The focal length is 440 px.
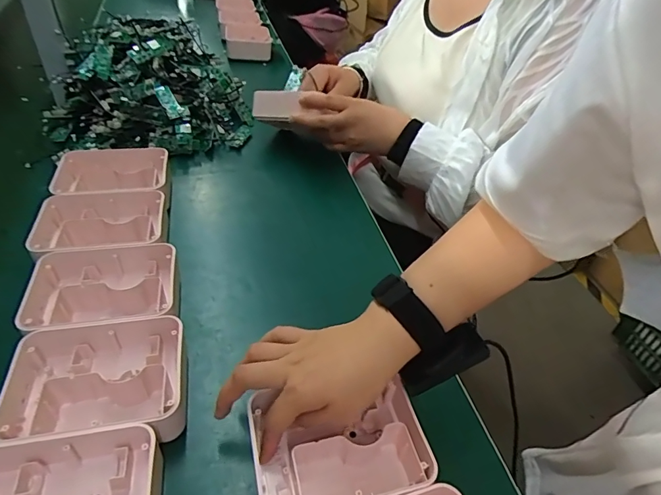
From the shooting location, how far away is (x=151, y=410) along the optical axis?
1.193ft

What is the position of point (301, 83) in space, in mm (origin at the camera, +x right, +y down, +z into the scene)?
(-46, -261, 699)

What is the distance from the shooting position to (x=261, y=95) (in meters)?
0.658

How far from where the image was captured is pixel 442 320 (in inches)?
12.72

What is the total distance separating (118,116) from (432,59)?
469 mm

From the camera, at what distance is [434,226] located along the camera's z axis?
0.765 meters

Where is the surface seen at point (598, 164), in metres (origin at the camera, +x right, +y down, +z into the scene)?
(0.149, -0.046, 0.244)

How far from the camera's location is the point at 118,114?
0.629 metres

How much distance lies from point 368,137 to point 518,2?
25.3 centimetres

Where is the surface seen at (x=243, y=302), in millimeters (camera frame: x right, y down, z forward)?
(-93, 59, 470)

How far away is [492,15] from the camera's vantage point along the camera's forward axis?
22.82 inches

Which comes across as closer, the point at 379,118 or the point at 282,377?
the point at 282,377

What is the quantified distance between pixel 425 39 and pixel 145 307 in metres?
0.580

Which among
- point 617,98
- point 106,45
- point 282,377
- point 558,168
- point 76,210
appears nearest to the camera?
point 617,98

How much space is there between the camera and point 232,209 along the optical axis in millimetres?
584

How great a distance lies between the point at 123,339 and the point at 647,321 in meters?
1.232

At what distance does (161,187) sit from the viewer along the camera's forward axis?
20.60 inches

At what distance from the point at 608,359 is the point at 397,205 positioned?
1.034 metres

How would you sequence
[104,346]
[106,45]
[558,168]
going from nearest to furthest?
1. [558,168]
2. [104,346]
3. [106,45]

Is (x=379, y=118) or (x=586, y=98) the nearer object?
(x=586, y=98)

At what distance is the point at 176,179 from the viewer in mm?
618

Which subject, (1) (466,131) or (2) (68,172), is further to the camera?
(1) (466,131)

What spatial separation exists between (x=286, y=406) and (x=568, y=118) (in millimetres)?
253
